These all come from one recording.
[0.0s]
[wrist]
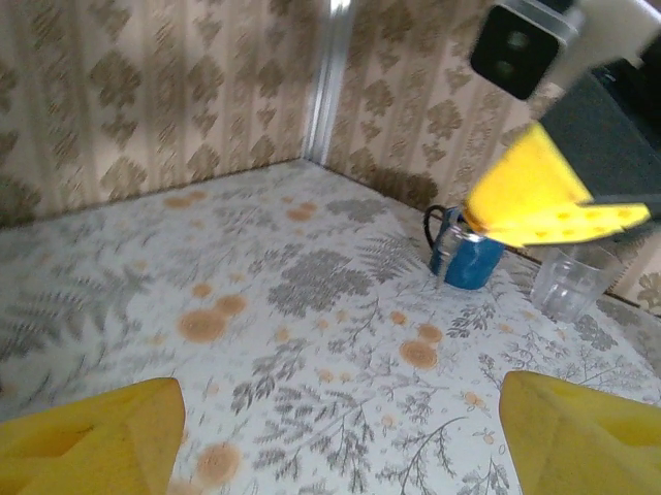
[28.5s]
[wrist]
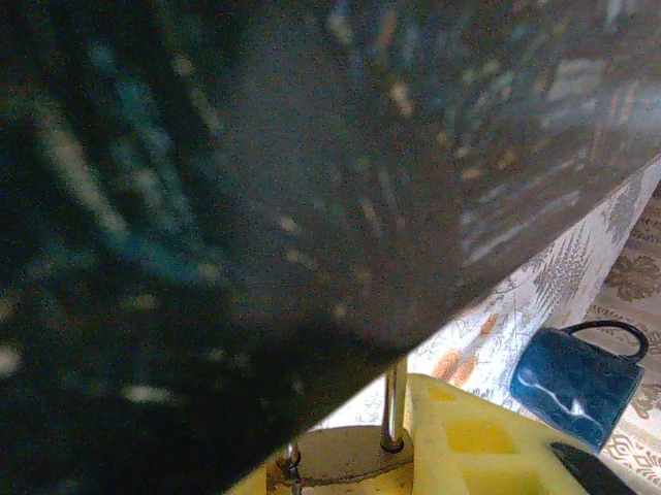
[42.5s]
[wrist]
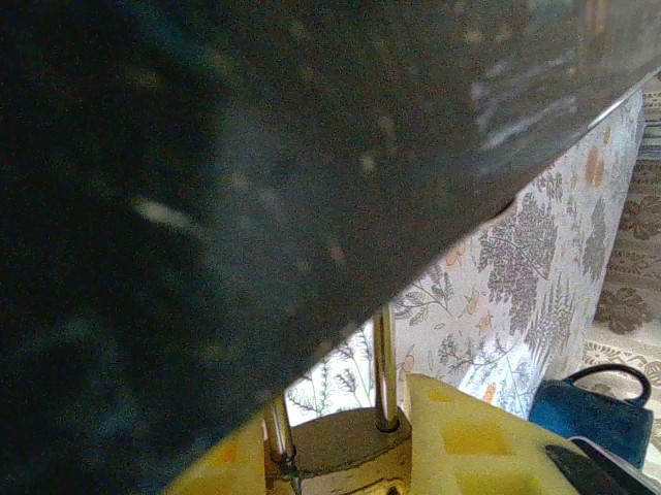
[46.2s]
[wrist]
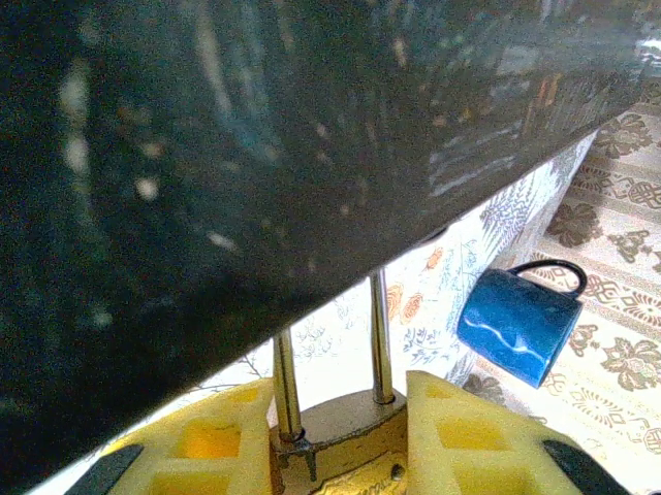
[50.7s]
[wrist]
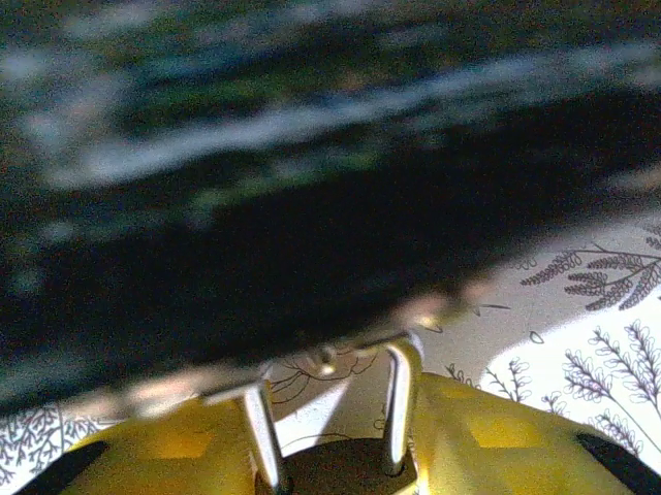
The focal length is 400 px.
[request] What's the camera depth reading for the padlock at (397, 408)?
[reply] 8.8 cm
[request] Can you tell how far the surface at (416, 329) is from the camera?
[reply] 10.1 cm
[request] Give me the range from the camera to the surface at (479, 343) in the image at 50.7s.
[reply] 10.2 cm
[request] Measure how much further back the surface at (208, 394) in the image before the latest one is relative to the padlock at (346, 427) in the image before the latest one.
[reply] 8.4 cm
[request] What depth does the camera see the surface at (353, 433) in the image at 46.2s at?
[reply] 7.6 cm
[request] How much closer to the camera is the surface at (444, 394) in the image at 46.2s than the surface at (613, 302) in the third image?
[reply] 49.3 cm
